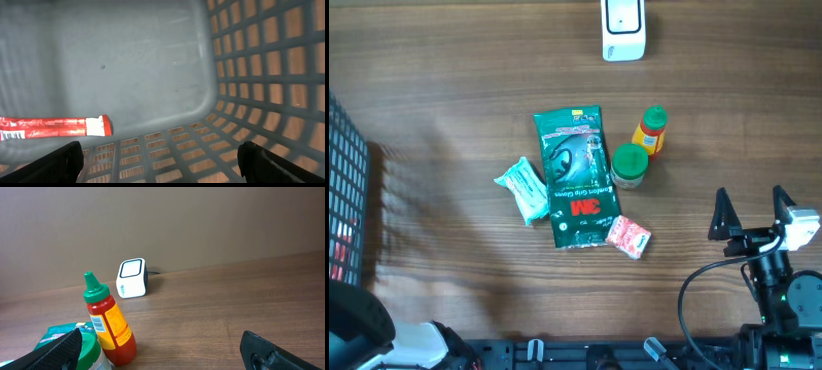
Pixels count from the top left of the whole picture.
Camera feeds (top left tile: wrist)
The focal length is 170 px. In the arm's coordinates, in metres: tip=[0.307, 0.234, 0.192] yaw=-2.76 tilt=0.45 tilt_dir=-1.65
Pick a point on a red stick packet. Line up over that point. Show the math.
Red stick packet: at (50, 127)
Going straight down, the gripper lands at: (139, 106)
Error right in the picture ≈ -0.127 m
Error up in the picture ≈ -0.027 m
Picture right, in the arm's axes = (cos(yaw), sin(yaw)) = (cos(-2.76), sin(-2.76)) = (-0.928, -0.372)
Picture up, in the arm's axes = (-sin(yaw), cos(yaw)) = (0.372, -0.928)
Move = error right × picture right + error up × picture up = -0.127 × (-0.928, -0.372) + (-0.027) × (0.372, -0.928) = (0.108, 0.072) m
New position = tip + move = (0.307, 0.234) + (0.108, 0.072) = (0.415, 0.306) m
Length of the move = √(0.108² + 0.072²) = 0.130 m
Lined up already (within 0.02 m)? 0.130 ≥ 0.02, so no
